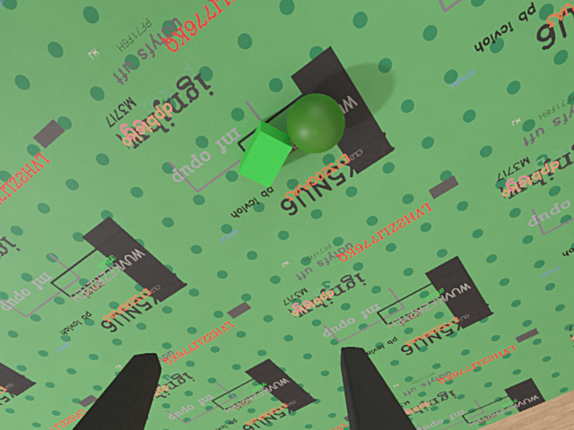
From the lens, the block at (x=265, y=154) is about 0.253 meters away.
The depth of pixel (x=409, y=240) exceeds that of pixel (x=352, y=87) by 0.065 meters.
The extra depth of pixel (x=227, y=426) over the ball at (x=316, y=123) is 0.211 meters.
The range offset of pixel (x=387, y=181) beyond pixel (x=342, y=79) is 0.039 meters.
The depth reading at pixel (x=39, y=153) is 0.274 meters.
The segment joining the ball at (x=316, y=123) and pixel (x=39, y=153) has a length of 0.207 meters.
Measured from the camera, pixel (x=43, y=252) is 0.315 meters away.
